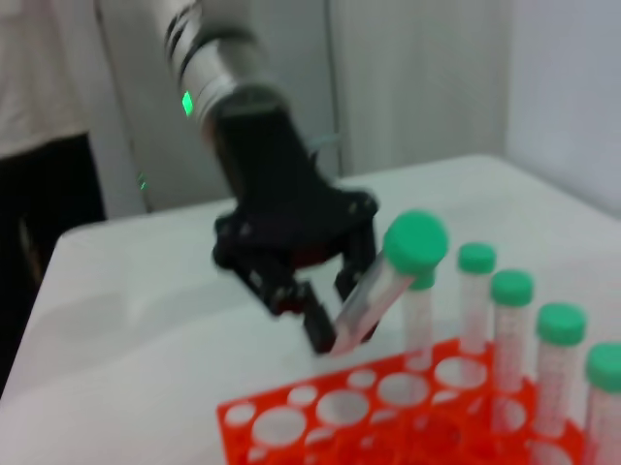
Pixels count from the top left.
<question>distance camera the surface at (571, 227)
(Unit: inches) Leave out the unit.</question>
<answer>25.8</answer>
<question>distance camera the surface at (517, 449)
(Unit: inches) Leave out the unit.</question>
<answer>11.8</answer>
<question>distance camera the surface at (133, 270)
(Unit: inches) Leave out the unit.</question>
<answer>25.1</answer>
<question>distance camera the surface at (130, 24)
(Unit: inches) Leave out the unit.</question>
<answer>72.4</answer>
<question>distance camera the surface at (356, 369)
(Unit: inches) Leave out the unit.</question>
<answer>13.5</answer>
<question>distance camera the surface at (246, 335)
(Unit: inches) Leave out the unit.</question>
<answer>20.1</answer>
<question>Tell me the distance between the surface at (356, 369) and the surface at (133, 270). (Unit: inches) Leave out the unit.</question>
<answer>14.6</answer>
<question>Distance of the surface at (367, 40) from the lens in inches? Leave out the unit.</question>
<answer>62.2</answer>
